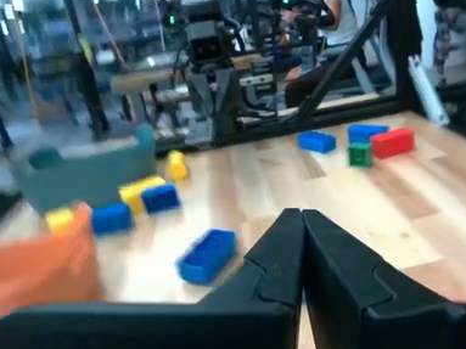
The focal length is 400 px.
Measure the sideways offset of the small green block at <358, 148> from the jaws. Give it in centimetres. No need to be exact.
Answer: right by 11cm
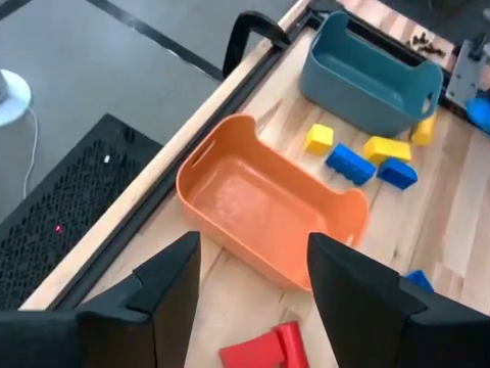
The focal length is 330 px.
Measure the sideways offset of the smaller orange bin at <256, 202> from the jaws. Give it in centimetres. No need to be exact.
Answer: right by 3cm
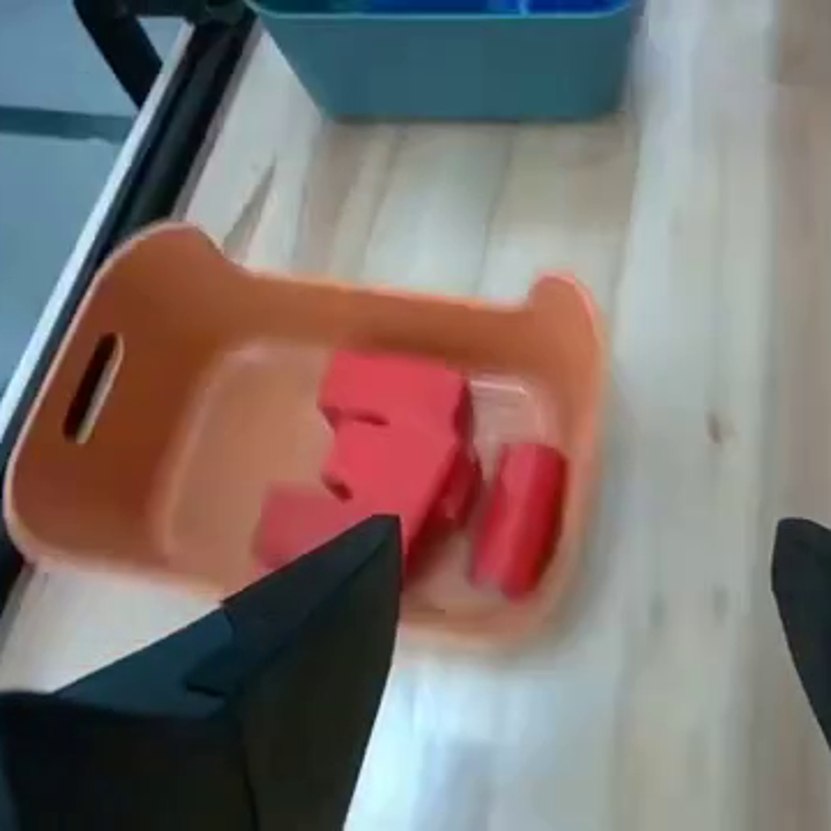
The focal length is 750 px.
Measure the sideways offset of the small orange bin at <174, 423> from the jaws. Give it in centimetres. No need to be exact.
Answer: left by 17cm
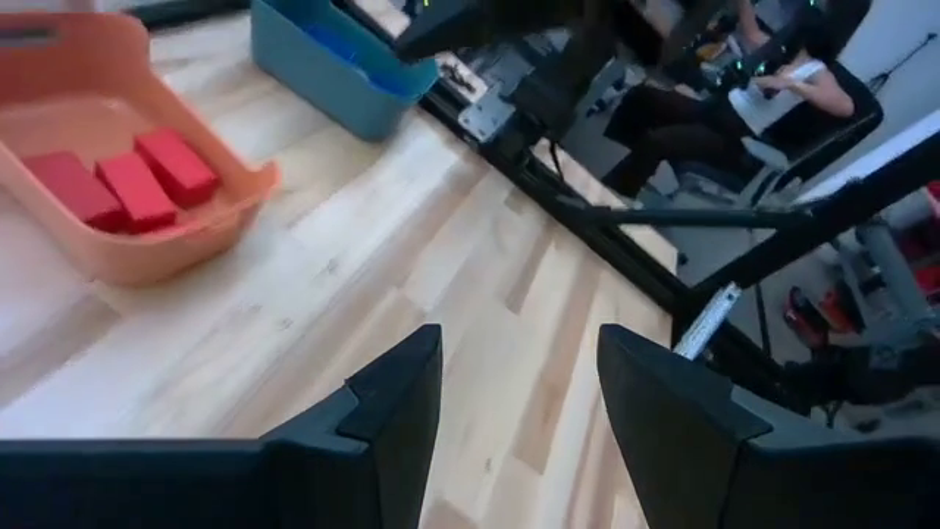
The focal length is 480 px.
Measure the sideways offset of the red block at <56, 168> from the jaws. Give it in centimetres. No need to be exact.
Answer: left by 31cm
